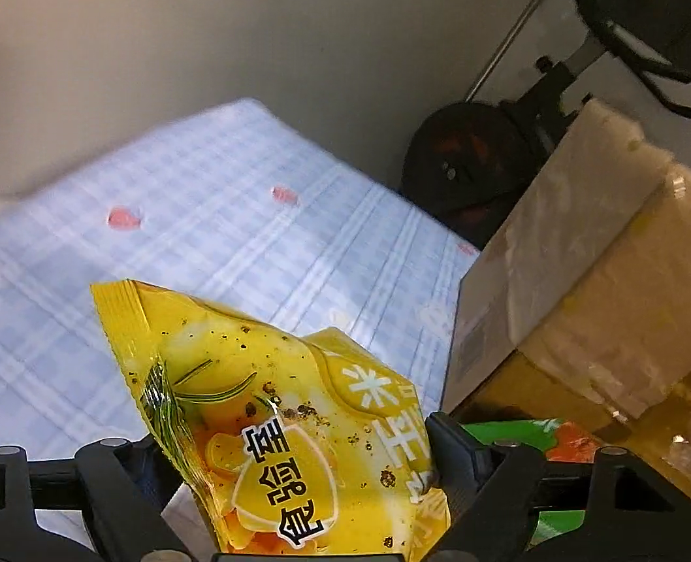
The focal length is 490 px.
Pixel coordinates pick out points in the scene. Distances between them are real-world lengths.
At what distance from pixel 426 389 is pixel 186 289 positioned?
18.2 cm

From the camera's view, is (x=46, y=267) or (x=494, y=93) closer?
(x=46, y=267)

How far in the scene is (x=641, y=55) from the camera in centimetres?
80.0

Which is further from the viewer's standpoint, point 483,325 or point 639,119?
point 639,119

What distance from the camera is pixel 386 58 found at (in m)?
1.229

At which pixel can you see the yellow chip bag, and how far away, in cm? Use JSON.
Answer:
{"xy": [292, 422], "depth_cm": 10.5}

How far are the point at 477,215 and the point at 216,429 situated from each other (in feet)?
4.233

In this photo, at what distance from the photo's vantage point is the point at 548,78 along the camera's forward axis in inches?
43.98

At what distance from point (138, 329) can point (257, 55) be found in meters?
1.064

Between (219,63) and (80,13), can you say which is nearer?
(80,13)

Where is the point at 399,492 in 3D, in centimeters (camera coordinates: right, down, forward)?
(1.3, 5.0, 10.7)

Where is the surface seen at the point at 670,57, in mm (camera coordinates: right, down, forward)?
(1046, -713, 1163)

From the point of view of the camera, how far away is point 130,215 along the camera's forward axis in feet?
1.078

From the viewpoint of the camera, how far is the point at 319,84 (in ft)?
3.870

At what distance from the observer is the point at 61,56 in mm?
751

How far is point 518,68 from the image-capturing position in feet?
4.703

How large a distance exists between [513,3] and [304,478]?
5.425ft

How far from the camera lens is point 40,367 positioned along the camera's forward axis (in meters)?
0.211
